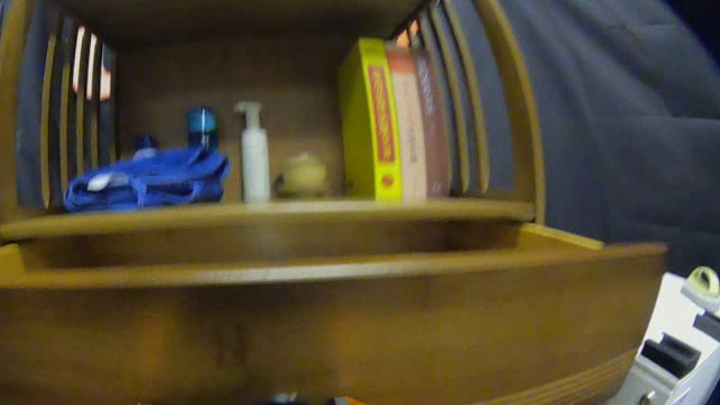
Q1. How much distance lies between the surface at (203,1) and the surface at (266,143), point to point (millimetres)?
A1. ~343 mm

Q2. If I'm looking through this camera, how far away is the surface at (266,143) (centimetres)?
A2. ~68.0 cm

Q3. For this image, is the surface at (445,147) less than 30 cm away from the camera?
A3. nope

